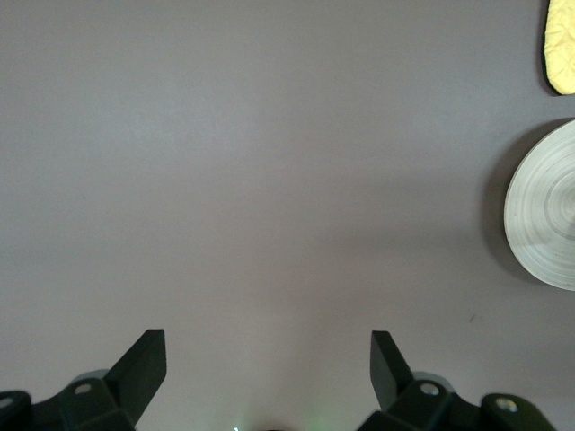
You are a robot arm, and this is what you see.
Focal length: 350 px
point (355, 164) observed depth (centimeters): 60.2
the plate at (544, 216) to point (92, 361) dist (centimeters): 88.7
point (8, 270) depth (centimeters): 65.3
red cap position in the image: not found
